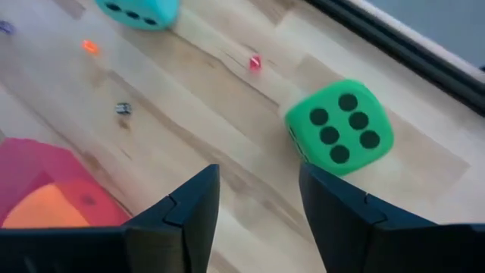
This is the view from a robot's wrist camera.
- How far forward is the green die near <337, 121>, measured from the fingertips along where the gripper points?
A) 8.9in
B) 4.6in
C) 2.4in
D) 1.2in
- B)
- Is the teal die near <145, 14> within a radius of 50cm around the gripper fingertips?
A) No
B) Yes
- B)
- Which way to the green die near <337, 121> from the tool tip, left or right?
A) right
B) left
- A)
